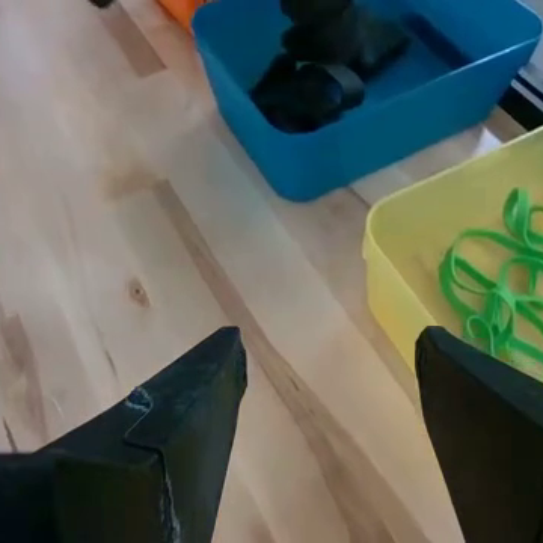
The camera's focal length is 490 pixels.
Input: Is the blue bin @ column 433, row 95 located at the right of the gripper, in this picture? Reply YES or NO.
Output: YES
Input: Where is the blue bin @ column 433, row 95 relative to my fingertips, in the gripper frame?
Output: right: 6.8 centimeters; up: 4.9 centimeters; forward: 19.1 centimeters
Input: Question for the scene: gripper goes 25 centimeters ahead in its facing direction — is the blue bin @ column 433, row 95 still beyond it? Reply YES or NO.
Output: NO
